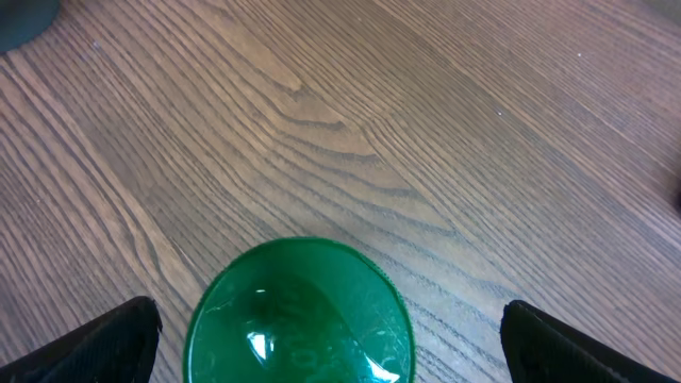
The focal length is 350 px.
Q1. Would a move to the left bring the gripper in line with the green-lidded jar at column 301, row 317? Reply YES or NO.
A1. YES.

